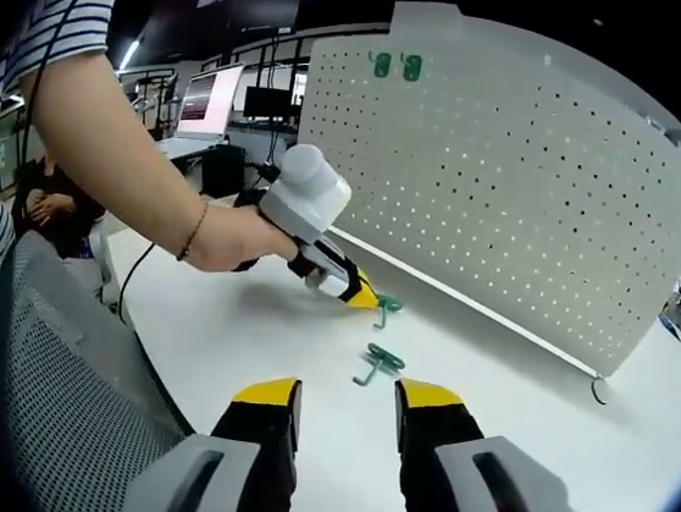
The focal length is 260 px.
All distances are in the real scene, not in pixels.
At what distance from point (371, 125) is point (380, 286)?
252 millimetres

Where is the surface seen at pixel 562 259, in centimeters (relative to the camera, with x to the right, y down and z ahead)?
(29.3, 0.3, 24.9)

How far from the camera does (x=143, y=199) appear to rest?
0.16 meters

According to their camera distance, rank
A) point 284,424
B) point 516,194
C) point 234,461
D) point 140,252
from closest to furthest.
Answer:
point 234,461 < point 284,424 < point 516,194 < point 140,252

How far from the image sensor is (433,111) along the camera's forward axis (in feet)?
0.99

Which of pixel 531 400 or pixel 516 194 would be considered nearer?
pixel 531 400

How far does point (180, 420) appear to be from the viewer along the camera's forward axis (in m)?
0.16

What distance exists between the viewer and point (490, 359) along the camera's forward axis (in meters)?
0.27

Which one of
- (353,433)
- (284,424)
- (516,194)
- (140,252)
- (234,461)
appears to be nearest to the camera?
(234,461)

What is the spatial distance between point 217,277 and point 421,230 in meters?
0.31

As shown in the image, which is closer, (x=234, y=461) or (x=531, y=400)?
(x=234, y=461)

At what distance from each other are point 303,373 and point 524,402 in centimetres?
26.2

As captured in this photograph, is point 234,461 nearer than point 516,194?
Yes

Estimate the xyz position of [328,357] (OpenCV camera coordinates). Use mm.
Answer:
(-12, 105, 255)

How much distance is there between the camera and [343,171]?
17.15 inches

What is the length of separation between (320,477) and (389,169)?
1.295ft

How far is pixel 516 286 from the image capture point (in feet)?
1.00

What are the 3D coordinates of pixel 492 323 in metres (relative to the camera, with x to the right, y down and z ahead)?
(0.229, 0.101, 0.333)

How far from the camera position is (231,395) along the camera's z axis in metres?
0.20

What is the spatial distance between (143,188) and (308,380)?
0.22 m

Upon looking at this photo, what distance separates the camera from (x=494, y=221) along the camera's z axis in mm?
302

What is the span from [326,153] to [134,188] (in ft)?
1.16

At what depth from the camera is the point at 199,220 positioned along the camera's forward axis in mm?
194
